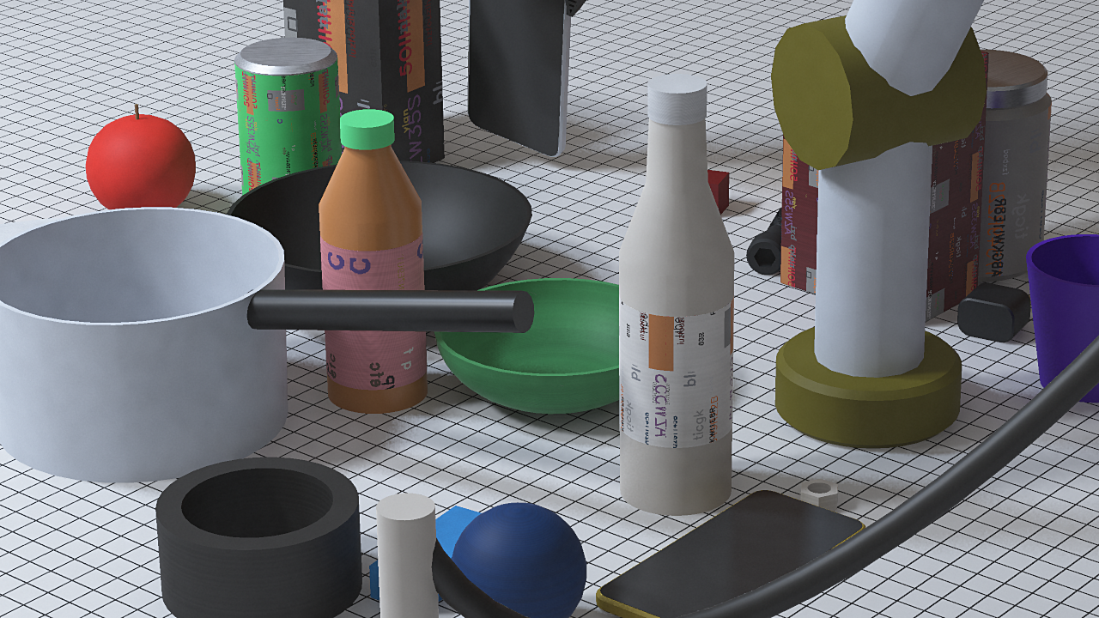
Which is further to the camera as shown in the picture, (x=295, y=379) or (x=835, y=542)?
(x=295, y=379)

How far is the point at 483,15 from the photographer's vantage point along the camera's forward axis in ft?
6.500

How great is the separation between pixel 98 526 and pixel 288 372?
209 millimetres

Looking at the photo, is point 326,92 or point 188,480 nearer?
point 188,480

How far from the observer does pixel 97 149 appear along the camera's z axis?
6.343ft

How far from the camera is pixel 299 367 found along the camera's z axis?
68.53 inches

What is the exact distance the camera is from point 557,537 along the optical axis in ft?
4.653

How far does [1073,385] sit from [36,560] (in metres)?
0.631

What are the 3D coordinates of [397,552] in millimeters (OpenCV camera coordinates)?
(-58, 92, 1122)

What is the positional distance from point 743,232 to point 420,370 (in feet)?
1.058

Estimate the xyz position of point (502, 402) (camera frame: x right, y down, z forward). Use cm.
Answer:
(-2.6, 5.3, 165.9)

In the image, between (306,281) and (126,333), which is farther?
(306,281)

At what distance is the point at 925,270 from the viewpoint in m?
1.632

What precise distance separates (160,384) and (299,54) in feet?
1.210

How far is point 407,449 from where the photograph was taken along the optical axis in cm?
163.9

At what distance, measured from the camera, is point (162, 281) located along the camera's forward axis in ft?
5.693

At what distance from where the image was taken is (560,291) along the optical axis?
5.752 feet
